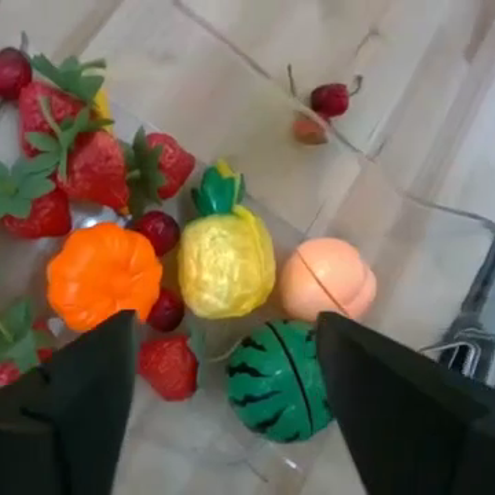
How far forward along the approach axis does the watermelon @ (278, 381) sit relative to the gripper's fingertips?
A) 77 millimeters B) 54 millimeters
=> A
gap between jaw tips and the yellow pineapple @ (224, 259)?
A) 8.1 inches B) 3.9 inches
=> B
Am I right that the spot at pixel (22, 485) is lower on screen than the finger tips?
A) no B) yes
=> B
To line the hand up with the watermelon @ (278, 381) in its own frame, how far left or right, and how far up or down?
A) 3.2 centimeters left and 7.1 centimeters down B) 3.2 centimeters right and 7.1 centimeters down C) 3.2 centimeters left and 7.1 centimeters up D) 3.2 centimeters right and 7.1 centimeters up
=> B
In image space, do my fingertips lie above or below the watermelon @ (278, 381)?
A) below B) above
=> B
